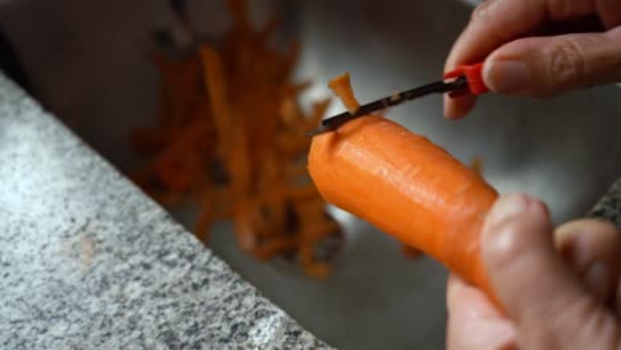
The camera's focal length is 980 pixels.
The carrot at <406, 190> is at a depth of 34.4 centimetres.
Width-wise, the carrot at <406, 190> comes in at 3.5 centimetres.
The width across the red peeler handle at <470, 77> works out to 1.6 centimetres.
